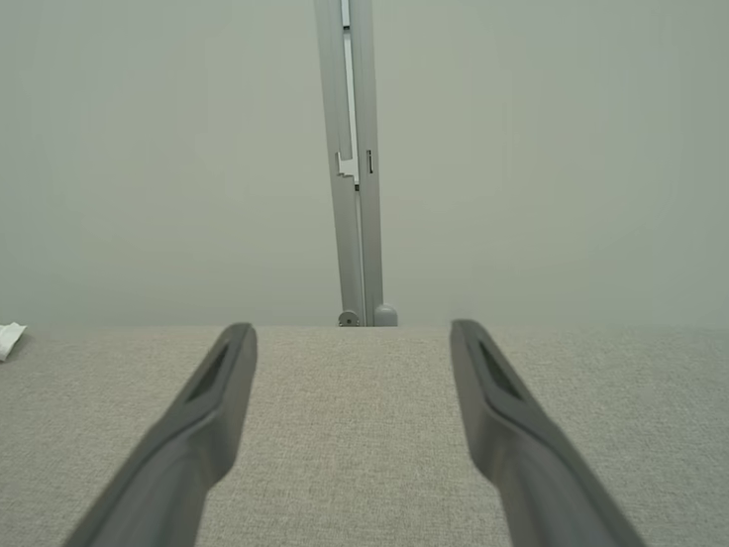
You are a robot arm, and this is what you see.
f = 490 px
What's the camera's distance to the spot at pixel [449, 545], in mm? Leave out the unit. 249
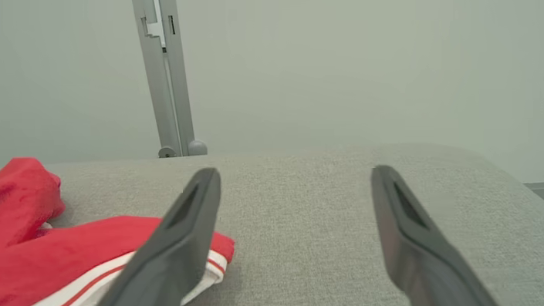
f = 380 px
What's the camera's distance to the spot at pixel [234, 182], in mm? Leave out the unit. 419
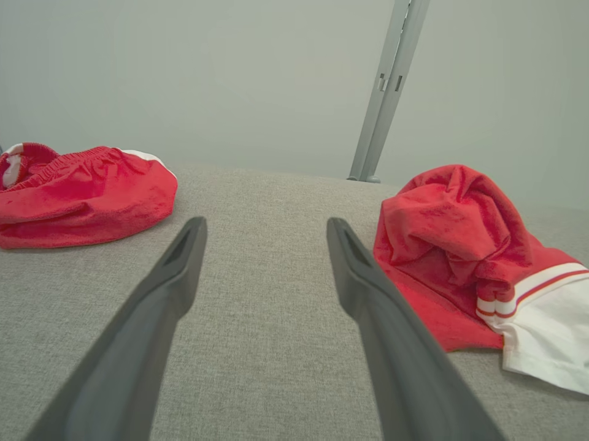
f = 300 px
What's the camera's distance to the spot at pixel [537, 389], in mm? Leave out the unit. 226
